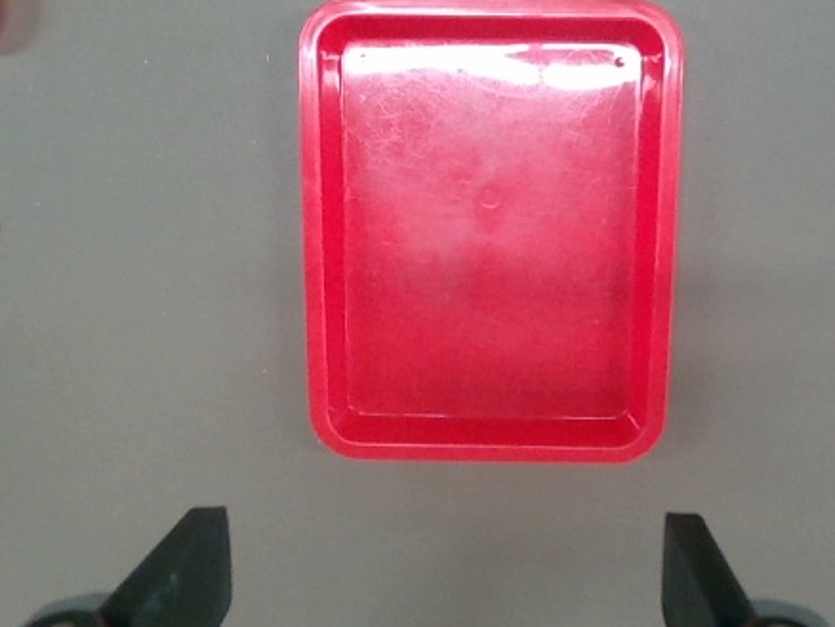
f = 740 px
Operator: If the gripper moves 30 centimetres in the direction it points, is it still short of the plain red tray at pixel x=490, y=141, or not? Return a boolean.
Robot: true
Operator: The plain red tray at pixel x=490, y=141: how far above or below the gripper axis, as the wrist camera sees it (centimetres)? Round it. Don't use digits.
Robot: ten centimetres up
